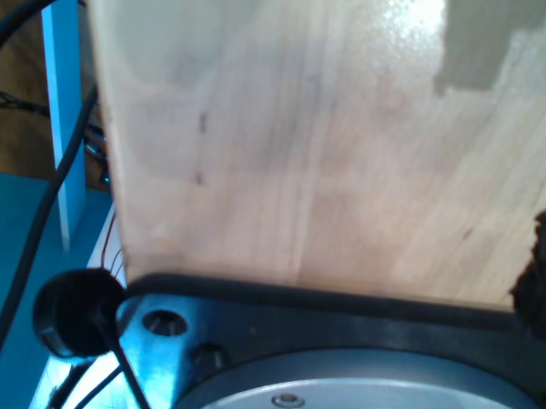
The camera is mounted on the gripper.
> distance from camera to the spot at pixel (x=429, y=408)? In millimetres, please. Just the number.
144
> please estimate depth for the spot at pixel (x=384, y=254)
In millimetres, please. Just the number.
130
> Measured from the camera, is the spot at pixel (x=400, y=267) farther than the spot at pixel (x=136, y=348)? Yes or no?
no
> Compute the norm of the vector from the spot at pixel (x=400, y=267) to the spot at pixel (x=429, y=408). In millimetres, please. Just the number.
40
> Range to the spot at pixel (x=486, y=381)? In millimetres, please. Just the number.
141
